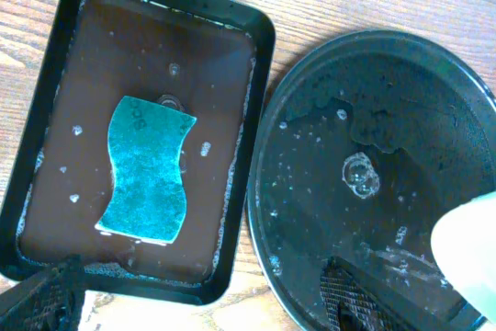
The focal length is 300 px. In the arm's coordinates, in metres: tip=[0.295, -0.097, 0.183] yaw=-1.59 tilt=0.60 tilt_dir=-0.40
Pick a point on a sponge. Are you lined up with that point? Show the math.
Sponge: at (150, 128)
Where the gripper would land, going straight down: (155, 223)
Error right in the picture ≈ -0.007 m
Error up in the picture ≈ 0.081 m
Picture right, in the arm's axes = (cos(yaw), sin(yaw)) = (cos(-1.59), sin(-1.59)) = (-0.019, -1.000)
Picture up, in the arm's axes = (-sin(yaw), cos(yaw)) = (1.000, -0.019)
Move = error right × picture right + error up × picture up = -0.007 × (-0.019, -1.000) + 0.081 × (1.000, -0.019) = (0.081, 0.005) m
Goal = tip + move = (0.295, -0.097) + (0.081, 0.005) = (0.376, -0.092) m
Length of the move = √(0.081² + 0.005²) = 0.081 m
Lined up (within 0.02 m)? 0.081 ≥ 0.02, so no
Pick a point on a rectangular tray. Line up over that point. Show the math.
Rectangular tray: at (119, 39)
Where the gripper would land, going straight down: (155, 223)
Error right in the picture ≈ -0.036 m
Error up in the picture ≈ 0.167 m
Picture right, in the arm's axes = (cos(yaw), sin(yaw)) = (cos(-1.59), sin(-1.59)) = (-0.019, -1.000)
Picture up, in the arm's axes = (-sin(yaw), cos(yaw)) = (1.000, -0.019)
Move = error right × picture right + error up × picture up = -0.036 × (-0.019, -1.000) + 0.167 × (1.000, -0.019) = (0.168, 0.033) m
Goal = tip + move = (0.295, -0.097) + (0.168, 0.033) = (0.463, -0.064) m
Length of the move = √(0.168² + 0.033²) = 0.171 m
Lined up to begin with (within 0.02 m)? 0.171 ≥ 0.02, so no
